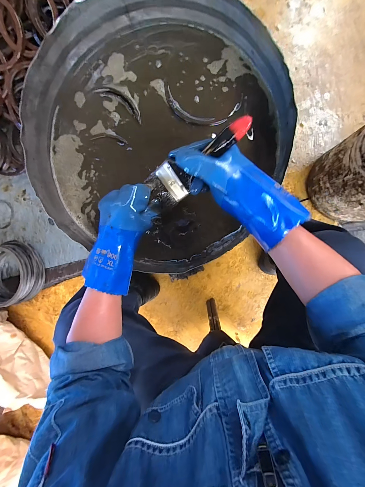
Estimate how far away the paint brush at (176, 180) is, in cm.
32.5
